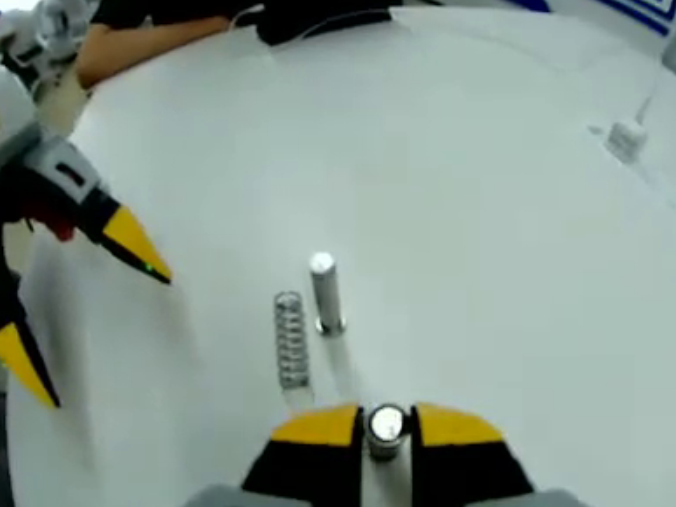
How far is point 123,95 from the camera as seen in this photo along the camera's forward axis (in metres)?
0.420

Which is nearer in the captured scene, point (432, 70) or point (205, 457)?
point (205, 457)

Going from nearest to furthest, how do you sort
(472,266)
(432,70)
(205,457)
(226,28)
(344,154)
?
(205,457) → (472,266) → (344,154) → (432,70) → (226,28)

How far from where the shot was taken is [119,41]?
458mm

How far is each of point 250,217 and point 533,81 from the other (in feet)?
1.301

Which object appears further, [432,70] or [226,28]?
[226,28]

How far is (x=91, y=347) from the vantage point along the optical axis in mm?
196

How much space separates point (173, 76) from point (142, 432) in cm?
45.4

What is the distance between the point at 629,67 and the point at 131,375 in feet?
2.830

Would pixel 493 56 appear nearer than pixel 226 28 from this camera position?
Yes

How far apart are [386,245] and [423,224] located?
0.106 ft

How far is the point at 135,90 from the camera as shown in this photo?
425 mm

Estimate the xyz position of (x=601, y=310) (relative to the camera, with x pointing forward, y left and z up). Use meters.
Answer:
(0.192, -0.169, -0.040)

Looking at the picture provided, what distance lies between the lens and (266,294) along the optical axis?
0.715 ft

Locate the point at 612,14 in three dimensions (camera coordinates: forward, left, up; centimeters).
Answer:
(138.4, -159.5, 143.7)

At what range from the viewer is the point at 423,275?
0.723 ft

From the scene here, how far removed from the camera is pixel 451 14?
580 mm

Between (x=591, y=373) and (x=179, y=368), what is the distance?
0.779 ft

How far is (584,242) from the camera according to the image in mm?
228

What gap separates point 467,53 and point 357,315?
43.3cm

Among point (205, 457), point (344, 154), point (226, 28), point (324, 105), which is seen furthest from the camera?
point (226, 28)

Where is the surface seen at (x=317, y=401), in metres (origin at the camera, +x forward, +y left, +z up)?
(0.177, 0.012, -0.075)

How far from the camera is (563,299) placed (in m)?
0.201
